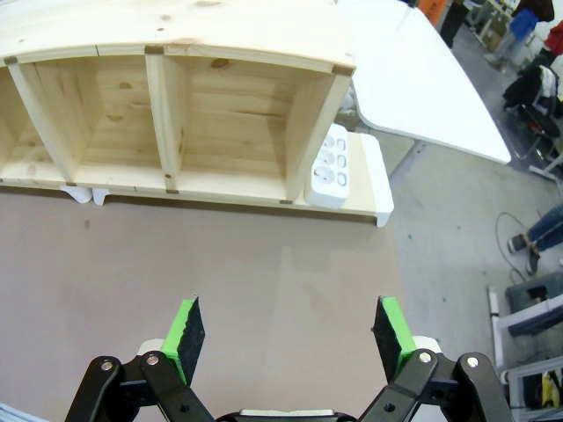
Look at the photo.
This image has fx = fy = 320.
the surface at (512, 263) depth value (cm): 187.5
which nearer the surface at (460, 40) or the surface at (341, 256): surface at (341, 256)
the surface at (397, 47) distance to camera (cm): 107.1
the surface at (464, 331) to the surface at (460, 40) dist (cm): 448.8
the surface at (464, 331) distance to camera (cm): 154.2
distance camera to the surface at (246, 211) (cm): 58.1
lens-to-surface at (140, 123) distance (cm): 54.1
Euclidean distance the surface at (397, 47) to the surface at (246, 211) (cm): 96.6
